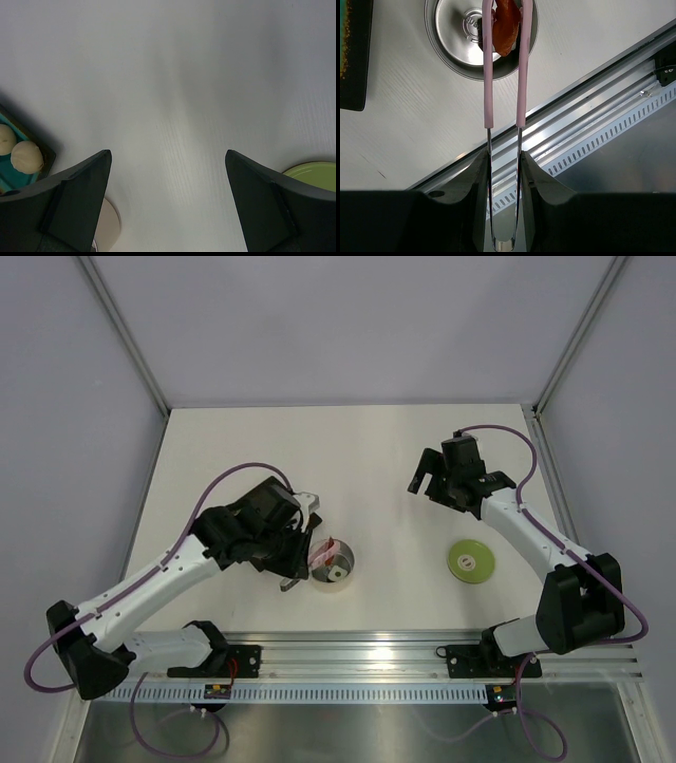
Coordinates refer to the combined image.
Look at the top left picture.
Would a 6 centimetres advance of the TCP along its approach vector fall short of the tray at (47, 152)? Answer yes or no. yes
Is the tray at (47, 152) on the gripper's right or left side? left
